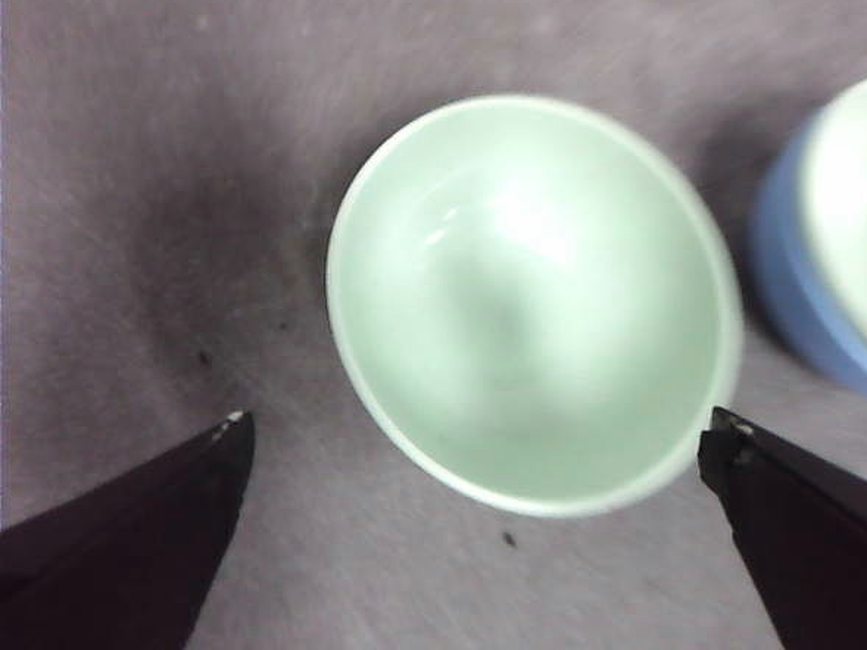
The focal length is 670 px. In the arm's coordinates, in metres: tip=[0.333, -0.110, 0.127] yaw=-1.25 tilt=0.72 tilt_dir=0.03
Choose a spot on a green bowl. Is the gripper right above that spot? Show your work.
Green bowl: pixel (535, 296)
Where the gripper would land: (427, 462)
Gap right in the picture: about 0.051 m
Gap up in the picture: about 0.071 m
Picture right, in the arm's axes = (cos(yaw), sin(yaw)) = (cos(-1.25), sin(-1.25)) = (0.315, -0.949)
Picture up, in the arm's axes = (-sin(yaw), cos(yaw)) = (0.949, 0.315)
Move = gap right * picture right + gap up * picture up = 0.051 * (0.315, -0.949) + 0.071 * (0.949, 0.315) = (0.083, -0.026) m
Goal = tip + move = (0.333, -0.110) + (0.083, -0.026) = (0.416, -0.136) m
Distance to move = sqrt(0.083^2 + (-0.026)^2) = 0.087 m
Lined up (within 0.02 m)? 0.087 >= 0.02, so no
